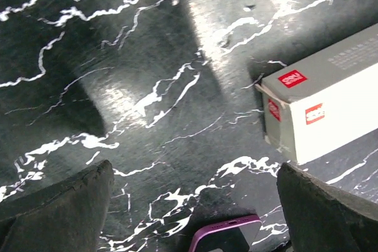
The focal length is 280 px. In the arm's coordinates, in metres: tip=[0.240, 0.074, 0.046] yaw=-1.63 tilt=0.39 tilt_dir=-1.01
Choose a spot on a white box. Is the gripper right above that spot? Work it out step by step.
White box: pixel (367, 85)
Where the gripper would land: (179, 131)
Offset right in the image: about 0.100 m
Offset up in the image: about 0.034 m
Image right, in the arm's axes = (cos(yaw), sin(yaw)) = (cos(-1.63), sin(-1.63)) = (-0.059, -0.998)
Image up, in the arm's axes = (-sin(yaw), cos(yaw)) = (0.998, -0.059)
Move = offset right * image right + offset up * image up = 0.100 * (-0.059, -0.998) + 0.034 * (0.998, -0.059) = (0.028, -0.102) m
Target = tip + move = (0.240, 0.074) + (0.028, -0.102) = (0.268, -0.028) m
Length of the move = sqrt(0.028^2 + (-0.102)^2) = 0.106 m
Lined up (within 0.02 m)? 0.106 >= 0.02, so no
